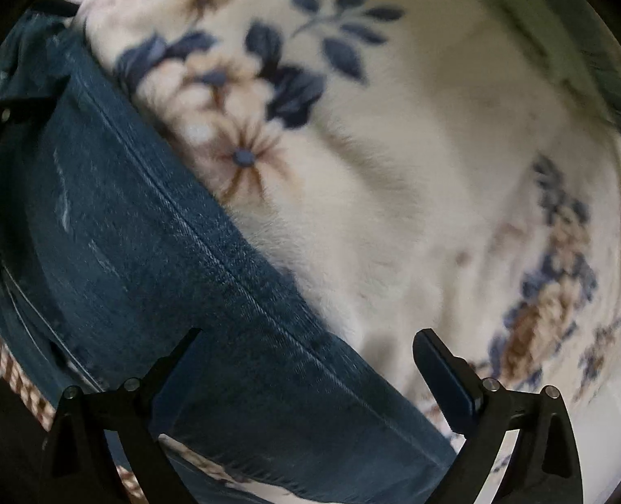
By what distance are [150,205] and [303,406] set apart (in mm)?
113

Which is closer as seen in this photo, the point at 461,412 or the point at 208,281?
the point at 461,412

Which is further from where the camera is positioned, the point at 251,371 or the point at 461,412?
the point at 251,371

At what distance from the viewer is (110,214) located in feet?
0.25

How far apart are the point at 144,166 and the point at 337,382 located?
0.418 ft

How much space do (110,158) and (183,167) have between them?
0.03 metres

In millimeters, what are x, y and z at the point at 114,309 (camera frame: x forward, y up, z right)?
(81, -24, -84)

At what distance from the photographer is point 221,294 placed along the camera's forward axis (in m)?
0.09

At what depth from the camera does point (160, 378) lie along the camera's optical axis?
0.210 feet

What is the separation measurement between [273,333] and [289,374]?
0.073 feet

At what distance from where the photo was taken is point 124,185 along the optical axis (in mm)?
75

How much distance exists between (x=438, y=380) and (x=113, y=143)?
16.1 cm

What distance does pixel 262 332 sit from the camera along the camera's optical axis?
0.320ft

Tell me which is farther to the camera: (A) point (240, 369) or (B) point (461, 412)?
(A) point (240, 369)

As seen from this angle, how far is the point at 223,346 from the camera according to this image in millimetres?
94

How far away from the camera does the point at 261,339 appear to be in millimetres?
98

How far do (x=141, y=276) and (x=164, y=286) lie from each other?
1.1 centimetres

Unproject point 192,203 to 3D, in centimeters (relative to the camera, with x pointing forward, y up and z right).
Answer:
(8.4, 1.8, -4.3)

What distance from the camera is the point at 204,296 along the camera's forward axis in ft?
0.29

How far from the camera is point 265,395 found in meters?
0.10

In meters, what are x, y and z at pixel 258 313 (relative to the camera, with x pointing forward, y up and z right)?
(0.096, -0.024, -0.021)
